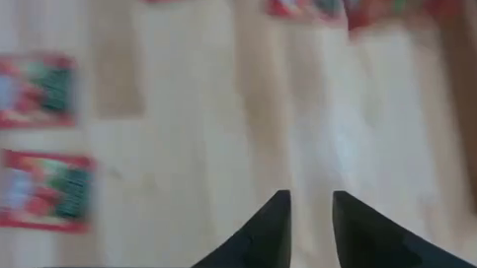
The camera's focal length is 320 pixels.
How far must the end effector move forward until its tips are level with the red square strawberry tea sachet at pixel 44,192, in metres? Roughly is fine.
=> ~0.14 metres
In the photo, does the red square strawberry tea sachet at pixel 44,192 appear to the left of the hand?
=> yes
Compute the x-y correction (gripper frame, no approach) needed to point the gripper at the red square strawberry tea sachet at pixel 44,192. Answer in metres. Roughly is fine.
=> left: 0.21 metres, down: 0.08 metres
